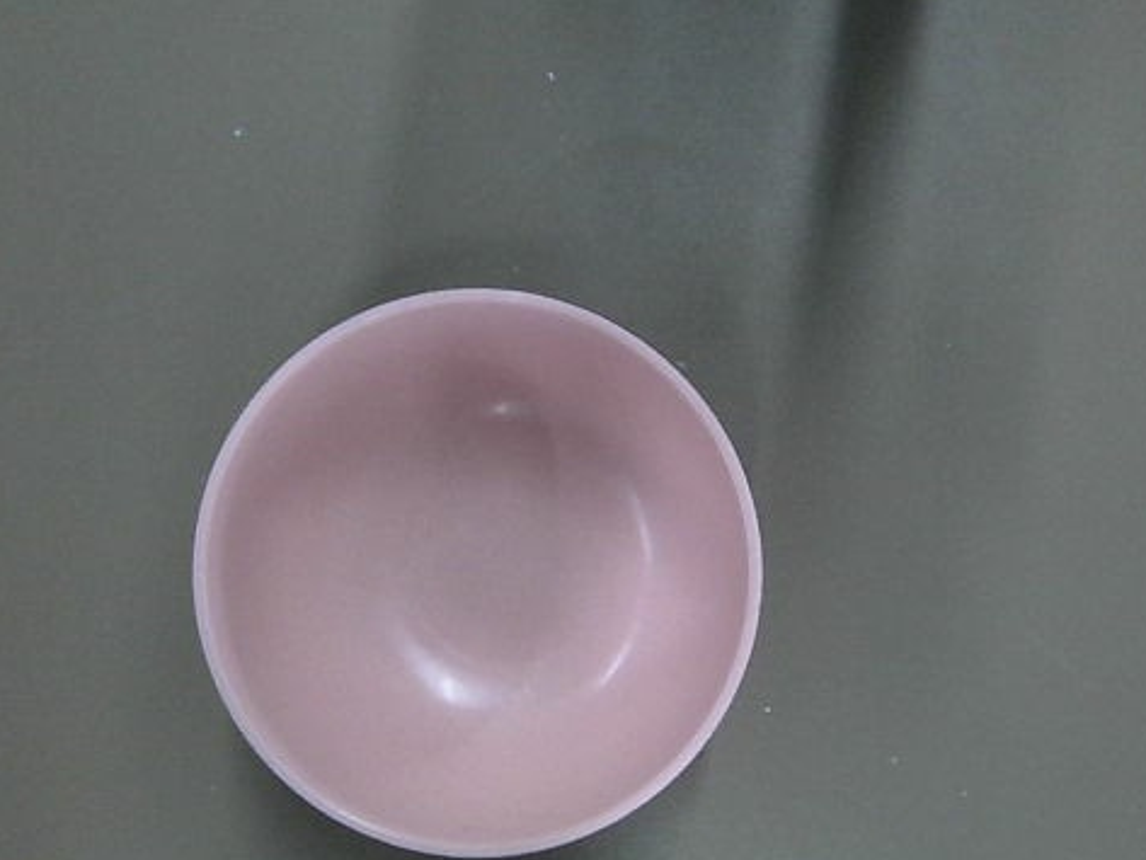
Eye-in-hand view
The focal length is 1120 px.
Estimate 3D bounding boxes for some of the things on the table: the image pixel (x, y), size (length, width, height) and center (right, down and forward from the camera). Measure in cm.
- pink bowl: [478, 572], [12.6, 12.2, 5.3], [-1.8, 3.5, 27.6] cm

